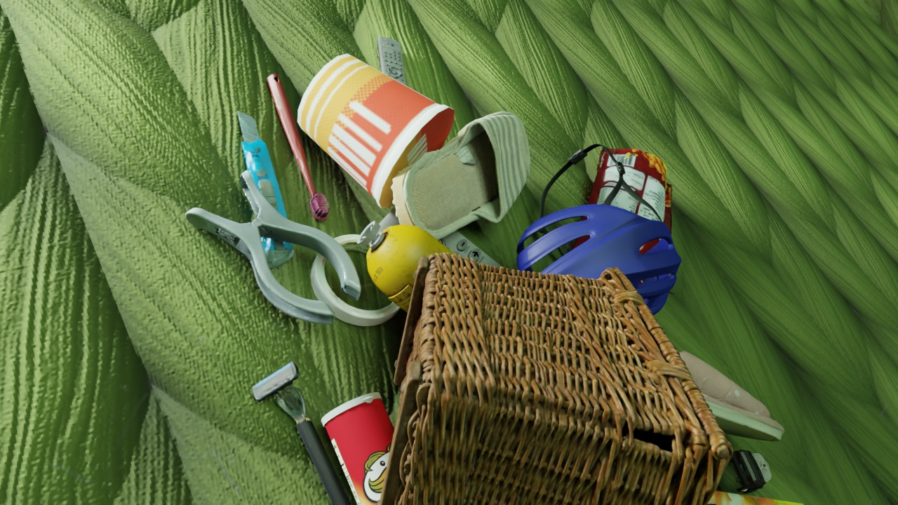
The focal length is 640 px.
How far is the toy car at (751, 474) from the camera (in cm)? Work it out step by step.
Edges: (745, 450), (745, 493)
Actual size parallel to the image plane ≈ 4.7 cm
Size in pixels = 493 − 450 = 43 px
Distance = focal length × actual size / size in pixels = 640 × 4.7 / 43 = 70.0 cm
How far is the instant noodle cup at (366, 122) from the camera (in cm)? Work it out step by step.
Edges: (318, 71), (419, 159)
Actual size parallel to the image plane ≈ 13.9 cm
Size in pixels = √((419 − 318)² + (159 − 71)²) = 134 px
Distance = focal length × actual size / size in pixels = 640 × 13.9 / 134 = 66.4 cm
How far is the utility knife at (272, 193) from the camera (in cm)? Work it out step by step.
Edges: (250, 115), (282, 264)
Actual size parallel to the image plane ≈ 14.9 cm
Size in pixels = √((282 − 250)² + (264 − 115)²) = 152 px
Distance = focal length × actual size / size in pixels = 640 × 14.9 / 152 = 62.7 cm
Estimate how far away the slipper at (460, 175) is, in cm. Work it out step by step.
Edges: (401, 224), (527, 135)
Actual size parallel to the image plane ≈ 17.0 cm
Size in pixels = √((527 − 401)² + (224 − 135)²) = 154 px
Distance = focal length × actual size / size in pixels = 640 × 17.0 / 154 = 70.6 cm
